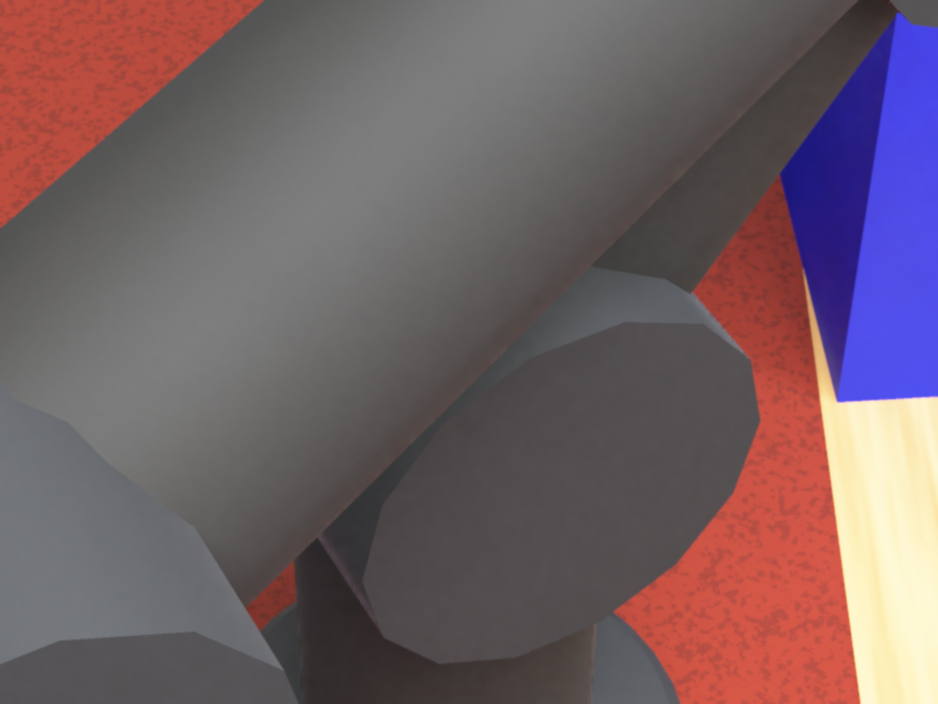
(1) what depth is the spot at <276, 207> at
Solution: Approximately 42.1 cm
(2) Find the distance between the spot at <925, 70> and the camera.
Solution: Approximately 73.1 cm
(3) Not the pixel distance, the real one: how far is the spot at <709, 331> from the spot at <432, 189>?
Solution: Approximately 12.9 cm
